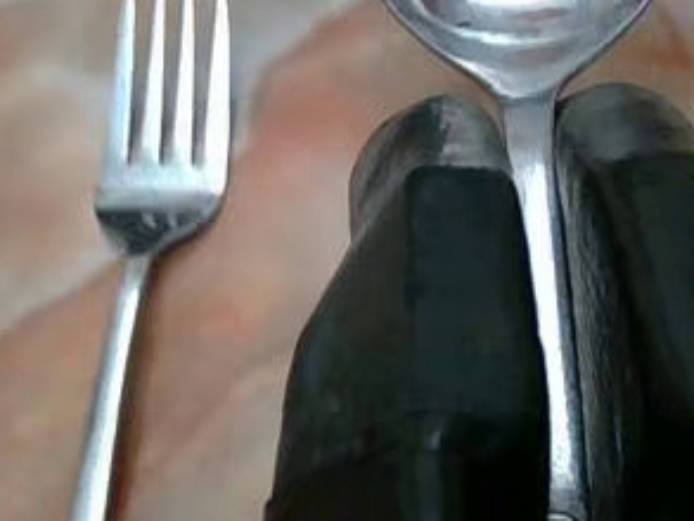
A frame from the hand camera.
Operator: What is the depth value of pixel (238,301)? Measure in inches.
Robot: ~6.7 in
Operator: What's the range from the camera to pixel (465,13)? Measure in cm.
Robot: ~11.5 cm
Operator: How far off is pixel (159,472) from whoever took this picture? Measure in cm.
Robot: ~15.4 cm
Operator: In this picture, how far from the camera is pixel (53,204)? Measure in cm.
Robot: ~18.3 cm
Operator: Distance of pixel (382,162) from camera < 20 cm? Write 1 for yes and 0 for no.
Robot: 1
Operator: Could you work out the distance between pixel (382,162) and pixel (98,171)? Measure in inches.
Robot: ~4.2 in
